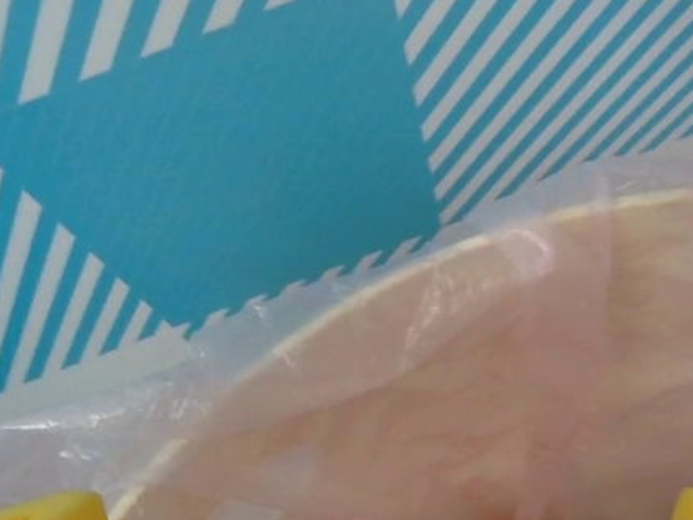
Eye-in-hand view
Which lies at a shorter distance from the camera: point (352, 189) or the bin near (361, 311)?
The closer one is the bin near (361, 311).
Which lies at a shorter distance from the camera: point (596, 64) or point (666, 233)?
The closer one is point (666, 233).
Which lies at a shorter distance from the camera: point (57, 25) or point (398, 194)?
The closer one is point (57, 25).
Does point (659, 151) lie beyond 5 inches of the camera? Return a boolean.
true
What depth would a depth sensor at the camera report for point (354, 195)? [inches]
Close to 6.6 inches.
Measure point (398, 194) to the bin near (361, 311), straight line. [inches]
Around 2.1 inches.
how far is it point (354, 195) to point (666, 233)
[inches]
Roughly 3.0 inches in a straight line.
